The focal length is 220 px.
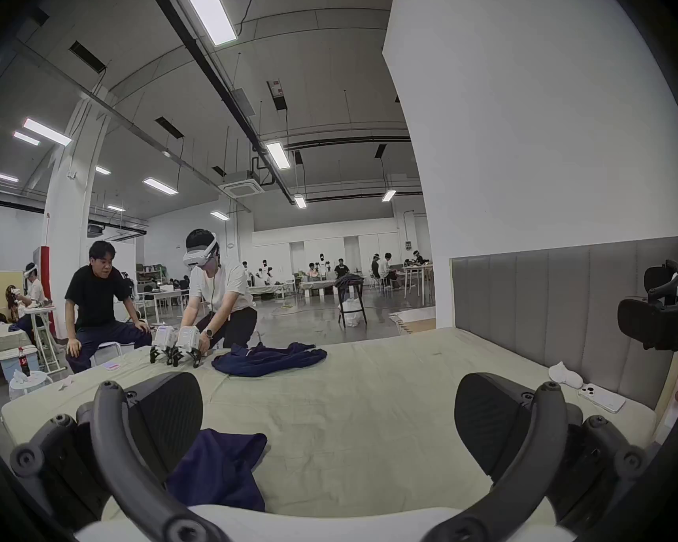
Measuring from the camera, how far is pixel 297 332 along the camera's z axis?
3.324 metres

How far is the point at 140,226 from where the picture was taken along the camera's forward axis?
7.470 metres

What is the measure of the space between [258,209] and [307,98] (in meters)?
4.610

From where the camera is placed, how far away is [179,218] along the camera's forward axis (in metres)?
7.849

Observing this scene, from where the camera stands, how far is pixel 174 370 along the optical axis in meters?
0.754

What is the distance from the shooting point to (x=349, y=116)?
5.420 metres

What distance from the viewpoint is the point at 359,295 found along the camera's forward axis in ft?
10.926

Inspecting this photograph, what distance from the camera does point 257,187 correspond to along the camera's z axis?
5.532 m

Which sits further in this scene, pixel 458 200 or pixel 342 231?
pixel 342 231

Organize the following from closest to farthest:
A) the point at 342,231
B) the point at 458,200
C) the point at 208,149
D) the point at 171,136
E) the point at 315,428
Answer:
the point at 315,428
the point at 458,200
the point at 171,136
the point at 208,149
the point at 342,231

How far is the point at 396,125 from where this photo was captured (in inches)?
221.43

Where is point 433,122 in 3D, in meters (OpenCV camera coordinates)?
(0.637, -0.980, 1.197)

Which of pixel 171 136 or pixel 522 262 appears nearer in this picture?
pixel 522 262

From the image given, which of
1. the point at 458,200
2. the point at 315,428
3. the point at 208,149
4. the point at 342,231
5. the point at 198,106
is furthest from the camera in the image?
the point at 342,231

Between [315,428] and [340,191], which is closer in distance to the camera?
[315,428]

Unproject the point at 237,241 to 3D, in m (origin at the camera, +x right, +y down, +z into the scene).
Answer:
(-3.896, -1.135, 8.023)

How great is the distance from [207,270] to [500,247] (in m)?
1.555

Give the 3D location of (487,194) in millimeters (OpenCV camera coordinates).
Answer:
(693, -351, 866)

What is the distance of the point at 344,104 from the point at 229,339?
6154mm

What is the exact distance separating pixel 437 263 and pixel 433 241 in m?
0.169

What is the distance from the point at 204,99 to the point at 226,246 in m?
5.520

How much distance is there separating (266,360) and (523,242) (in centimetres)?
111.6

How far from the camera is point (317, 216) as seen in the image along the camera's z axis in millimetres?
8202
